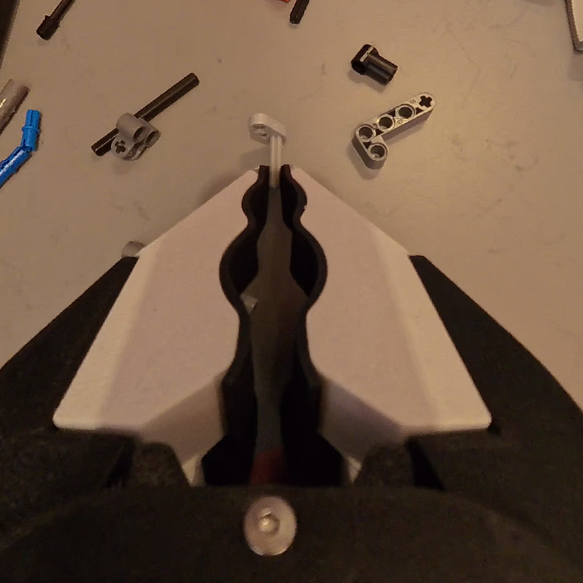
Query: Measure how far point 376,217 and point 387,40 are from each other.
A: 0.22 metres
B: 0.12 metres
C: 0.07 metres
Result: C
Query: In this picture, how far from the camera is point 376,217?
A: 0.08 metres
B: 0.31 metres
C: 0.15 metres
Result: C
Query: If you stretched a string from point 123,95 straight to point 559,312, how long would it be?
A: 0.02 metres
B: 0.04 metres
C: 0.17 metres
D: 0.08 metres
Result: C
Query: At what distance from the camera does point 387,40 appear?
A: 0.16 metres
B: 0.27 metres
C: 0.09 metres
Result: A
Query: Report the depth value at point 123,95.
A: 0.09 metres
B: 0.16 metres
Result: B
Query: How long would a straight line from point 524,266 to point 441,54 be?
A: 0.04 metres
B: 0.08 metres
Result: B
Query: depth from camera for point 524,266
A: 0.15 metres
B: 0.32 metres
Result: A
